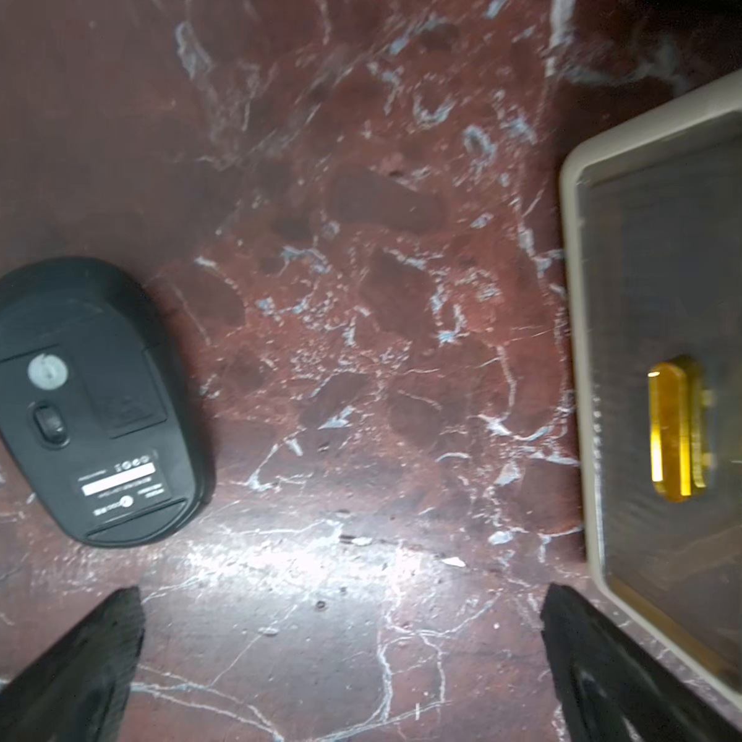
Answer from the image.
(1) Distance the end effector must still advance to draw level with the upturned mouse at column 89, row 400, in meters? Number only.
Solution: 0.052
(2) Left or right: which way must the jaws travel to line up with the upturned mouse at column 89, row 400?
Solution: left
